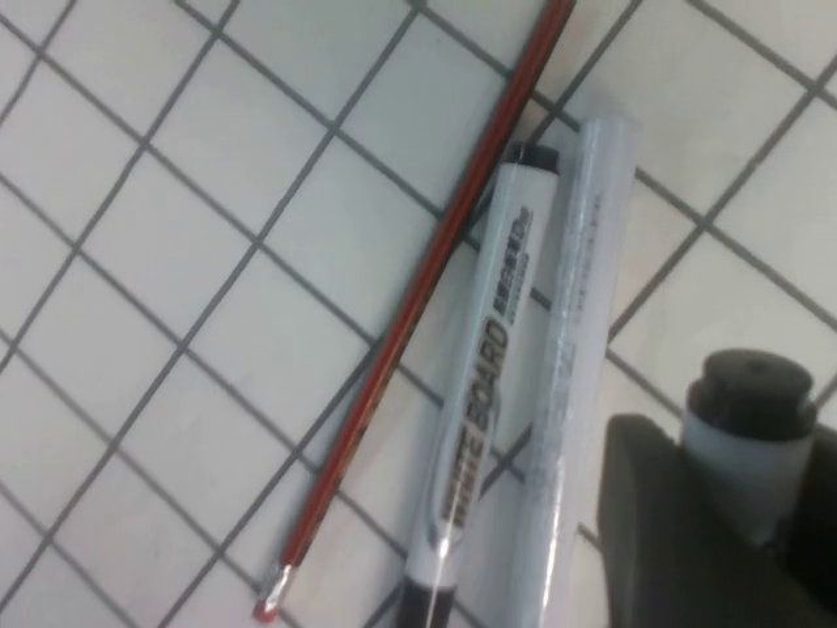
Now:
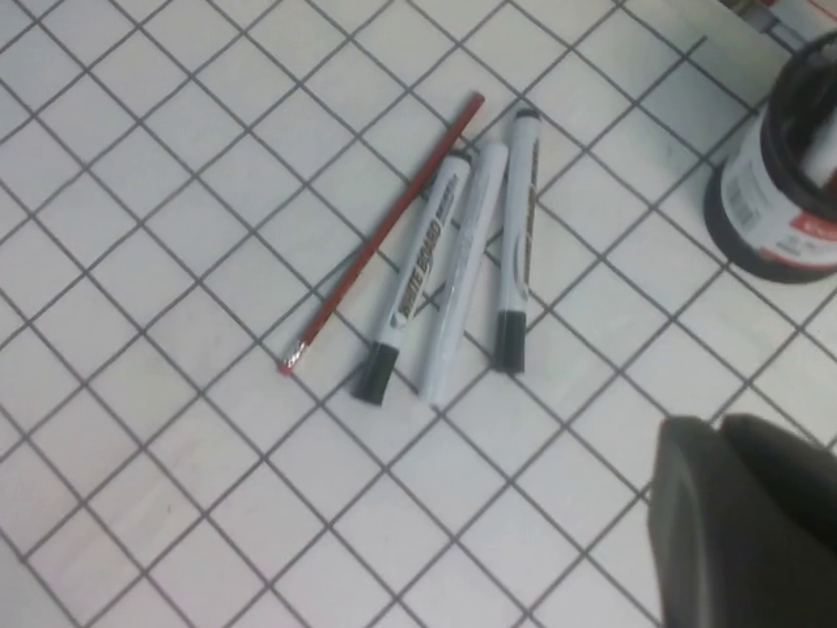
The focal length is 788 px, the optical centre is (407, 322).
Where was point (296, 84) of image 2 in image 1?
[207, 45]
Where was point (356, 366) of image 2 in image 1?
[385, 598]
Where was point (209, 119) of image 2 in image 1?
[78, 144]
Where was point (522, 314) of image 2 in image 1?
hidden
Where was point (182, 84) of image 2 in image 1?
[24, 85]
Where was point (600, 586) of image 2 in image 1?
out of view
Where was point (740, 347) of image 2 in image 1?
out of view
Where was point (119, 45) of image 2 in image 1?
out of view
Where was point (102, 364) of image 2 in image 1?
[3, 594]
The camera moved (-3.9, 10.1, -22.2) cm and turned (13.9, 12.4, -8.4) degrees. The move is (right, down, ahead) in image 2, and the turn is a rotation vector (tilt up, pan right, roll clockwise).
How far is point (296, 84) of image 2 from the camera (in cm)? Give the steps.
Same point in image 1: (207, 45)
Lens distortion: small
Without the rotation = (207, 45) rotated by (-13.9, -12.4, 8.4) degrees = (61, 195)
Parallax in x = 61 − 296 = -235 px
Pixels from centre = 61 − 407 = -346 px
Depth = (focal length × move right − pixels from centre × move ahead) / parallax = (788 × (-3.9) − (-346) × (-22.2)) / (-235) = (-3073.2 − 7681.2) / (-235) = -10754.4 / (-235) = 45.8 cm
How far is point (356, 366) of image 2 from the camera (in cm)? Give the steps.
Same point in image 1: (385, 598)
Lens distortion: small
Without the rotation = (385, 598) rotated by (-13.9, -12.4, 8.4) degrees = (132, 833)
Parallax in y = 833 − 366 = 467 px
Pixels from centre = 833 − 322 = 511 px
Depth = (focal length × move down − pixels from centre × move ahead) / parallax = (788 × 10.1 − 511 × (-22.2)) / 467 = (7958.8 − (-11344.2)) / 467 = 19303 / 467 = 41.3 cm
